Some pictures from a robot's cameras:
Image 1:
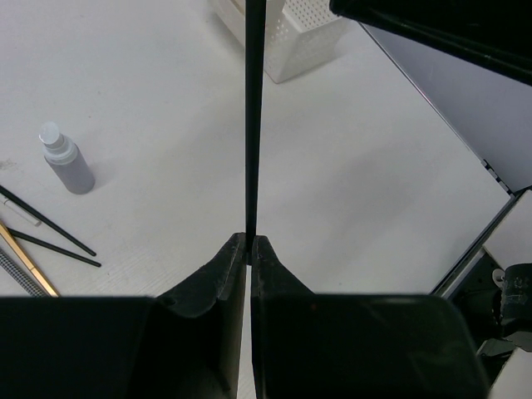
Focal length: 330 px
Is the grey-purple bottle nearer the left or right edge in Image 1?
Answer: Left.
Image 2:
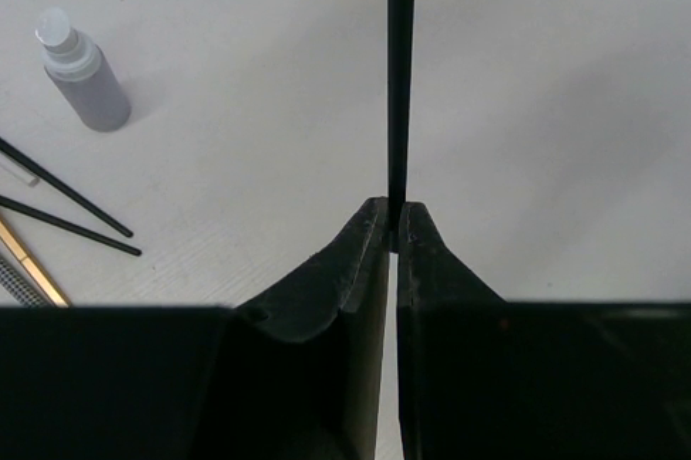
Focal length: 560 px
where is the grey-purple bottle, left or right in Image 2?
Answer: Left.
